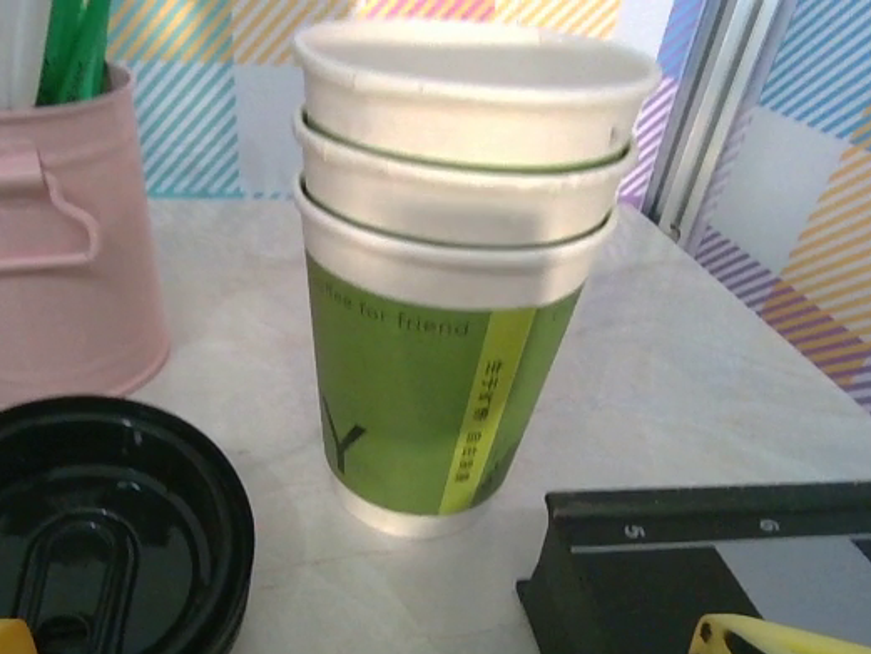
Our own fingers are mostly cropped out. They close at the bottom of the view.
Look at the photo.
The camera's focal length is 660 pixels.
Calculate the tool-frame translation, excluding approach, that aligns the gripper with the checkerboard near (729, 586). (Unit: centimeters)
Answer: Right by 9.2 cm and down by 4.0 cm
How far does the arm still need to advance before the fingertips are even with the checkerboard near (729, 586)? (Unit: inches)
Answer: 2.3 in
